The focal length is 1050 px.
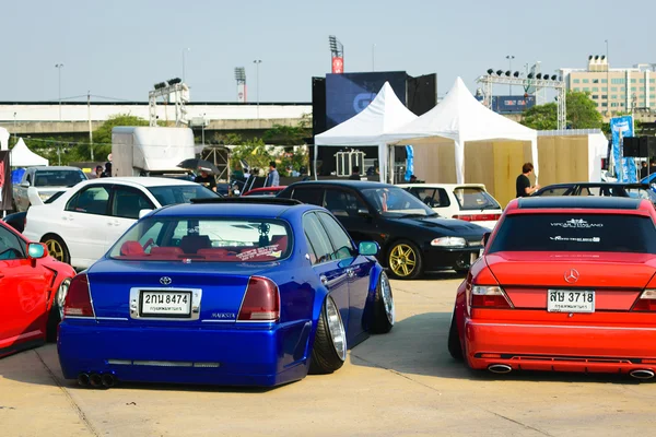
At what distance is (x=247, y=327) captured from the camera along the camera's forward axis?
688cm

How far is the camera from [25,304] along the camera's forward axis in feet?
29.8

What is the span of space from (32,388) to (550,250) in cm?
391

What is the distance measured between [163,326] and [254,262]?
81 cm

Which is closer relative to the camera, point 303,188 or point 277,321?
point 277,321

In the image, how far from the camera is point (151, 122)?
224 ft

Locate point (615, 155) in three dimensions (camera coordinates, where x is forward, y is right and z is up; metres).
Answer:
(38.50, 10.48, 2.30)

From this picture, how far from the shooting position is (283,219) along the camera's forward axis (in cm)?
792

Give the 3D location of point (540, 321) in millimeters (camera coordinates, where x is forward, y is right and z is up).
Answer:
(7305, 1473, -716)

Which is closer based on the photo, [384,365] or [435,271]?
[384,365]

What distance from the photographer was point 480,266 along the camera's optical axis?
25.3 feet

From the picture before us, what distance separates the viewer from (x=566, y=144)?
3091cm

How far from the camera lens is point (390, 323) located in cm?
1031

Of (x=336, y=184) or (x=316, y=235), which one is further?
(x=336, y=184)

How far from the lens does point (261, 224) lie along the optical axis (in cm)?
799

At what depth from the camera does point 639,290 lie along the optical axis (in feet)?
23.7

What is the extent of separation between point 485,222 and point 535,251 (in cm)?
1119

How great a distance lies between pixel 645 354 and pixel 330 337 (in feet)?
7.21

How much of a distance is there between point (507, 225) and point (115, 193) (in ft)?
28.9

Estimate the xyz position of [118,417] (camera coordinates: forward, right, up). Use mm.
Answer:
(6543, -1299, -1238)

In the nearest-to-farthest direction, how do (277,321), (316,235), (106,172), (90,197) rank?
(277,321) → (316,235) → (90,197) → (106,172)

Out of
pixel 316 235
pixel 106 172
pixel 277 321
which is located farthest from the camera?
pixel 106 172

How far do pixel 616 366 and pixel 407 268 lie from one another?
28.8ft
